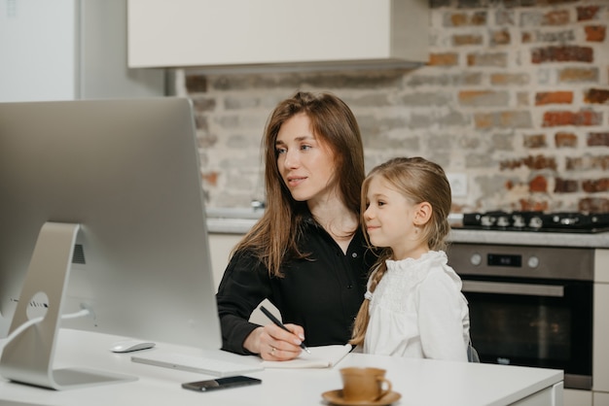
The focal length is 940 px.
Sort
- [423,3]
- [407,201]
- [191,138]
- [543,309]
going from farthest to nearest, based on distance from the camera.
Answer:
[423,3]
[543,309]
[407,201]
[191,138]

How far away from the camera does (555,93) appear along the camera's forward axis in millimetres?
3760

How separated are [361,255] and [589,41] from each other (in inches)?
72.4

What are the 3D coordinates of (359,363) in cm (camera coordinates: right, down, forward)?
(11, 32, 185)

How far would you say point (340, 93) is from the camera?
13.5ft

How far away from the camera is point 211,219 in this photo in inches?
155

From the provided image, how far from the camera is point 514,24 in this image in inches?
151

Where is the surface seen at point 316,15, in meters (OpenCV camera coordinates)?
(0.05, -0.75, 3.74)

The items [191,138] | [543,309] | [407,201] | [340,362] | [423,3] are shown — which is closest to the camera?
[191,138]

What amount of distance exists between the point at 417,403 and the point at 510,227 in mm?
2002

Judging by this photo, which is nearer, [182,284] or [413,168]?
[182,284]

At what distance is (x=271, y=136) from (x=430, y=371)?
0.86 meters

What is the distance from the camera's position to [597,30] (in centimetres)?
370

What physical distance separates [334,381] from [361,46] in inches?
87.4

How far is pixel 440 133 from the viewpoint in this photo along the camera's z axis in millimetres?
3949

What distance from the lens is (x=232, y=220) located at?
152 inches

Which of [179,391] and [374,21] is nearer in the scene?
[179,391]

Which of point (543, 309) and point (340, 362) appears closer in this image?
point (340, 362)

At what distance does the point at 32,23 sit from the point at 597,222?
8.01ft

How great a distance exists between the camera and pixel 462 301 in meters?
2.09

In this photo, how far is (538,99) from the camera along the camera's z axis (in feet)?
12.4

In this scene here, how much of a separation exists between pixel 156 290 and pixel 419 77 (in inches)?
99.7

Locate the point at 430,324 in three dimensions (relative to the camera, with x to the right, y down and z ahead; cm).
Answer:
(27, 26, 199)
